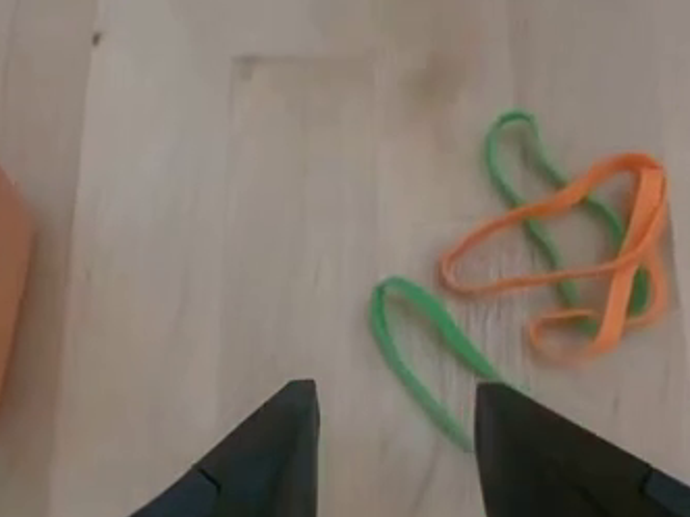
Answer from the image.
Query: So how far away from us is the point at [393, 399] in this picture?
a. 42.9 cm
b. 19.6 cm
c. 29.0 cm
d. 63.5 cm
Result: b.
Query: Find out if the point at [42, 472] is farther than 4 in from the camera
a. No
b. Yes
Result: b.
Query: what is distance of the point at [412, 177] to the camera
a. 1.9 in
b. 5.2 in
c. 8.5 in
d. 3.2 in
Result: c.
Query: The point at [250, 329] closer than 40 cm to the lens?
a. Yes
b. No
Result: a.
